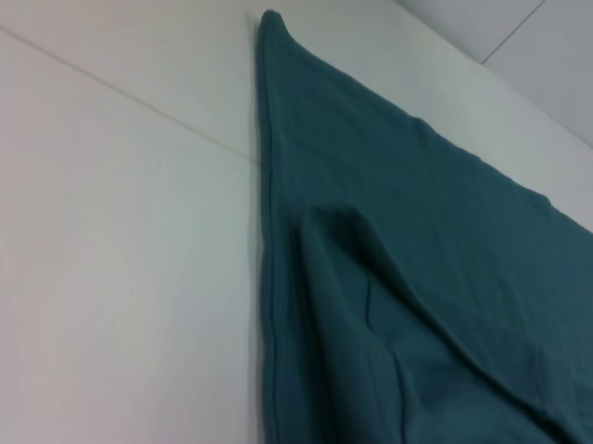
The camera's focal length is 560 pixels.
Question: Please determine whether the surface at (334, 18) is closer to the camera than the surface at (94, 188). (yes/no)
Answer: no

Question: Order the surface at (376, 34) and the surface at (96, 353) by distance to the camera: which is closest?
Answer: Going with the surface at (96, 353).

Question: Need depth of the surface at (98, 22) from the camera.
Answer: Depth: 0.327 m.

Question: Is the surface at (266, 225) nearer than 0.54 m to the camera or not? (yes/no)
Answer: yes

Question: I need to know: is the surface at (221, 165) over 0.2 m from the camera? (yes/no)
Answer: yes

